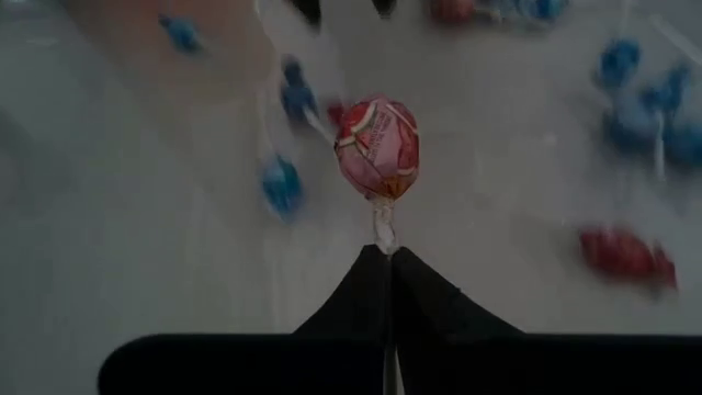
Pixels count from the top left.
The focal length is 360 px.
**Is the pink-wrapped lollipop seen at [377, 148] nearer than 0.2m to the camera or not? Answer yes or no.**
Yes

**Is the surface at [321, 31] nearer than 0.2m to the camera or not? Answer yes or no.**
No

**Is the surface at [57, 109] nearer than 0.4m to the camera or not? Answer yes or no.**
Yes

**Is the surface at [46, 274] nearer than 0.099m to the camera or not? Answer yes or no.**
No

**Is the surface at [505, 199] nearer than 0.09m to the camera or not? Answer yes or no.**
No

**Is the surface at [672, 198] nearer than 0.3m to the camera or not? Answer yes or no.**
Yes

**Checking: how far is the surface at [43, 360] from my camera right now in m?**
0.156m

